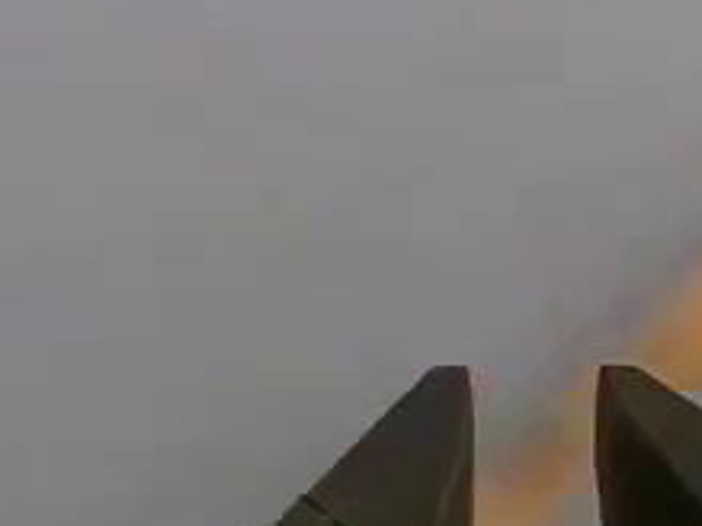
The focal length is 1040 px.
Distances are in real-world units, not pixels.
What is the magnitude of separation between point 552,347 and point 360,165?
3.4cm

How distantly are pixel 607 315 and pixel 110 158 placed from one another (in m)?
0.070

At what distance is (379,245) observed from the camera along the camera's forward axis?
0.134 metres

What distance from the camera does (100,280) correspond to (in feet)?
0.467

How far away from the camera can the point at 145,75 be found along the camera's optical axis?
14.6cm

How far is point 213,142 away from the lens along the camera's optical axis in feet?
0.465

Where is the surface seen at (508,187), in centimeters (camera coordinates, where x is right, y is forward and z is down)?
(2.0, 13.1, -1.0)

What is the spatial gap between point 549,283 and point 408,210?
0.067ft

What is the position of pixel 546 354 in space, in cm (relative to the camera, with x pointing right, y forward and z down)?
(2.4, 12.7, 1.1)

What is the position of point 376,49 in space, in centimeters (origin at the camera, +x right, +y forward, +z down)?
(0.4, 13.8, -2.8)

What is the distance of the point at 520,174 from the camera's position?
5.16 inches

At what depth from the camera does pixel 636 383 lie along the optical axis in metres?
0.098

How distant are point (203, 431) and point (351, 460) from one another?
0.057m

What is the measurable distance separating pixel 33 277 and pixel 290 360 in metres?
0.038

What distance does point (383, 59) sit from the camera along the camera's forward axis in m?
0.138

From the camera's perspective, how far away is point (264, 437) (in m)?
0.134

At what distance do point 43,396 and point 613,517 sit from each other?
0.262 ft

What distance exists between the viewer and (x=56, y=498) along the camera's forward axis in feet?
0.457
